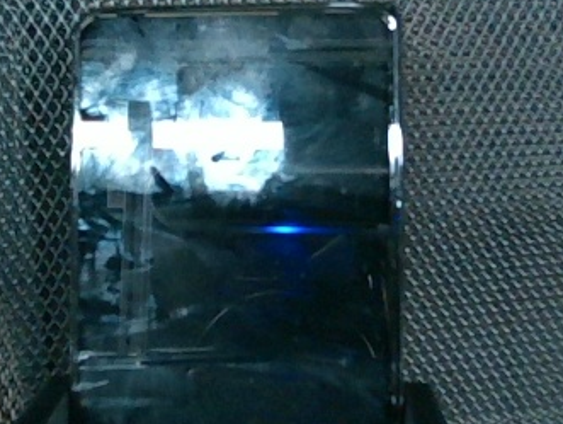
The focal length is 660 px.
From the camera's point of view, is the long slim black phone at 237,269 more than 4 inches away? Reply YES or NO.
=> YES.
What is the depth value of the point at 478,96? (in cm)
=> 29.0 centimetres.
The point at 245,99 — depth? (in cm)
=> 13.9 centimetres.
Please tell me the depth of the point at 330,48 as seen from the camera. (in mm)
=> 139 millimetres.
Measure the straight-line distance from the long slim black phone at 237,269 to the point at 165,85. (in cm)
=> 4.2 centimetres.
